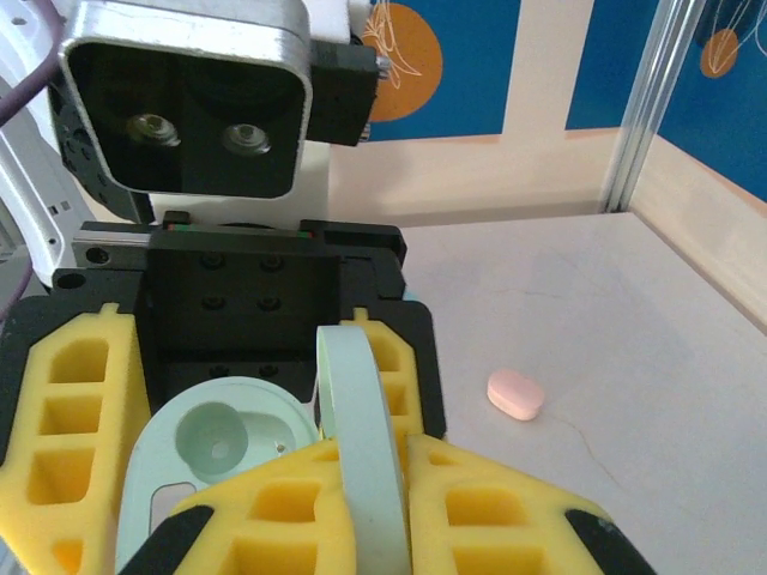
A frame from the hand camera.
**Output the position of the raised lid relative to the camera: x, y, z in m, axes x forward, y right, z up.**
(0.071, -0.004, -0.018)

